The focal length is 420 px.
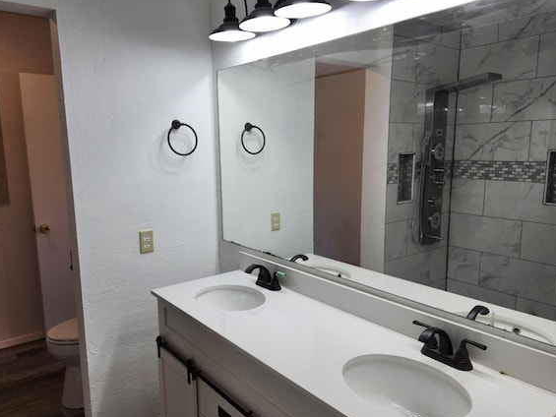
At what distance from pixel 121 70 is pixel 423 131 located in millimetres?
1411

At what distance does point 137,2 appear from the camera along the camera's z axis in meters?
2.01

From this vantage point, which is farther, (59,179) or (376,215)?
(59,179)

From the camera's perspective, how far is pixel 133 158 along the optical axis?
81.3 inches

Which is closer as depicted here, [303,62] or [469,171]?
[469,171]

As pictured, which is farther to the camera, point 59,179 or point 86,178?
point 59,179

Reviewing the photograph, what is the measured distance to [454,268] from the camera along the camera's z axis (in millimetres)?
1394

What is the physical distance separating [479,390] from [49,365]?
2924 millimetres

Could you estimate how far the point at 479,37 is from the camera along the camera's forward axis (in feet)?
4.15

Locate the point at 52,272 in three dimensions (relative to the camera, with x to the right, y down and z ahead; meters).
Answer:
(-1.74, 0.50, 3.21)

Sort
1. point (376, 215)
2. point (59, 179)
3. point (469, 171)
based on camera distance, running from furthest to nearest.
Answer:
point (59, 179) → point (376, 215) → point (469, 171)

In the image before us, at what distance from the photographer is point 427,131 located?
57.2 inches

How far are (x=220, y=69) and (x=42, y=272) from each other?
7.00ft

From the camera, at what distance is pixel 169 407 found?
1837 mm

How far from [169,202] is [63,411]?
1418mm

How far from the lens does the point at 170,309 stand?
1788 millimetres

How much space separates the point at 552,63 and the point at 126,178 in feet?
5.78

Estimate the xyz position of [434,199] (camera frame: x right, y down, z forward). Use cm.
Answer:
(54, -3, 145)

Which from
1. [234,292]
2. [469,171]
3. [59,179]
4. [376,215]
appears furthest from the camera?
[59,179]

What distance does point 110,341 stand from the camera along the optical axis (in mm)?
2090

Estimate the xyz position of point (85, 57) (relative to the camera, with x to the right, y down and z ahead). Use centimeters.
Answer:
(-86, -68, 188)

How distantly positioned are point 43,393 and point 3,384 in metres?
0.34

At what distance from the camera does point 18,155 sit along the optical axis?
3097 millimetres
